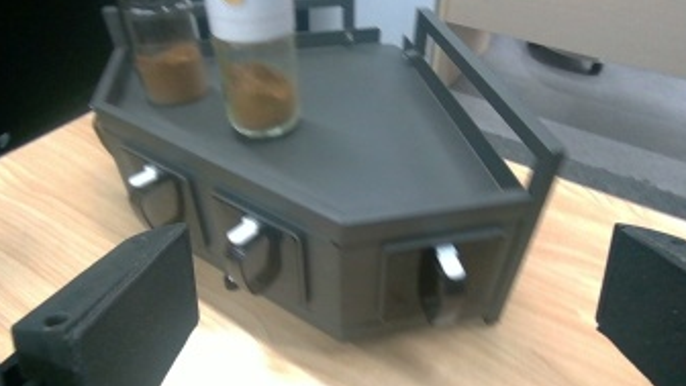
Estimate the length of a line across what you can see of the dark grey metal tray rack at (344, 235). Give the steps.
Actual size ≈ 31.3 cm
Edges: (126, 180), (560, 152)
Size in the image = sqrt((560 - 126)^2 + (180 - 152)^2) = 435 px
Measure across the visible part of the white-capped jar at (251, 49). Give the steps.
Actual size ≈ 5.8 cm
Edges: (214, 53), (292, 46)
Size in the image = sqrt((292 - 214)^2 + (53 - 46)^2) = 78 px
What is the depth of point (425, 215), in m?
0.28
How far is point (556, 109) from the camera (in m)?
1.92
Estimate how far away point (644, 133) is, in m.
1.78
